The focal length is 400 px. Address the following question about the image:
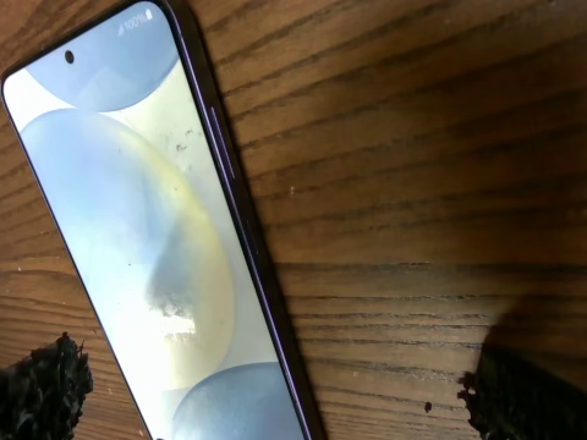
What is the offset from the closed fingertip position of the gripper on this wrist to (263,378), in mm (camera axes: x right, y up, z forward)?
(-7, -13, 25)

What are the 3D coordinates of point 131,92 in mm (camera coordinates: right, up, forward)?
(-42, 34, 103)

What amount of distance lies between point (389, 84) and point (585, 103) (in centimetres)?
3.7

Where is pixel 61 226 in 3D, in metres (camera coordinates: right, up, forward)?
(-0.079, -0.002, 0.132)

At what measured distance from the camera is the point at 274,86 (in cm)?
9.7

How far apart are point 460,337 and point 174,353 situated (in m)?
0.09

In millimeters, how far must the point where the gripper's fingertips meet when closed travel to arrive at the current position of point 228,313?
29

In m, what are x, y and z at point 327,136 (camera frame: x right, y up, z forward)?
(0.008, 0.020, 0.096)

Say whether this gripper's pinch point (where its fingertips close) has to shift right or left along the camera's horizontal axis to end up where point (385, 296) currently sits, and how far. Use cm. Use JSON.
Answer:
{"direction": "right", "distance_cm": 2.6}

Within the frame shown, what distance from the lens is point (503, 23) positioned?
2.95 inches

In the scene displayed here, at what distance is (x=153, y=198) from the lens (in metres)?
0.11

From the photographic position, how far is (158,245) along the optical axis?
0.12 metres

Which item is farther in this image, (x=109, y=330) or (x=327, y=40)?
(x=109, y=330)

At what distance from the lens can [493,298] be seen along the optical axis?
0.09 meters

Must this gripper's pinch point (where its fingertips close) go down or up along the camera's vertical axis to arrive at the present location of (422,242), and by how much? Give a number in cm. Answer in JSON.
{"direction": "up", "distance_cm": 2.9}

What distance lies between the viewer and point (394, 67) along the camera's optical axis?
85 millimetres

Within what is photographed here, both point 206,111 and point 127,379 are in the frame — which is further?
point 127,379

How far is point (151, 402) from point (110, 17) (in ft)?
0.43

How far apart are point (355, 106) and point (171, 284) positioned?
0.249ft

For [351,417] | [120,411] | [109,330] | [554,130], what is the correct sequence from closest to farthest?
1. [554,130]
2. [351,417]
3. [109,330]
4. [120,411]

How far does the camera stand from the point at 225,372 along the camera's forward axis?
126 mm

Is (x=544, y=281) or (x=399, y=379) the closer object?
(x=544, y=281)

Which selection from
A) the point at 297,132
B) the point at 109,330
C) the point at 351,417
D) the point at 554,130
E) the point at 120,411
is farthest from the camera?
the point at 120,411

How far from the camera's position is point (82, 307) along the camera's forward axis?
0.16 m

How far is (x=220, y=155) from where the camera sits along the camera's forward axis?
0.327 ft

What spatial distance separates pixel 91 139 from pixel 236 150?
0.148ft

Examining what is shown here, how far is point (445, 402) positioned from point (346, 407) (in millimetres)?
30
